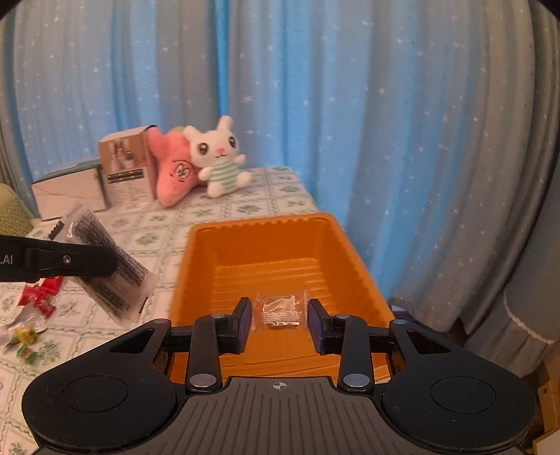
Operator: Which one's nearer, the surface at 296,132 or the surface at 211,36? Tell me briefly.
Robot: That's the surface at 211,36.
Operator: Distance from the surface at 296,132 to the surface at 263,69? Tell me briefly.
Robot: roughly 0.231 metres
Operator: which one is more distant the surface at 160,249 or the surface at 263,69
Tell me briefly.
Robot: the surface at 263,69
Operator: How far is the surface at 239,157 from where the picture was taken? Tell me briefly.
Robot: It's 0.606 metres away.
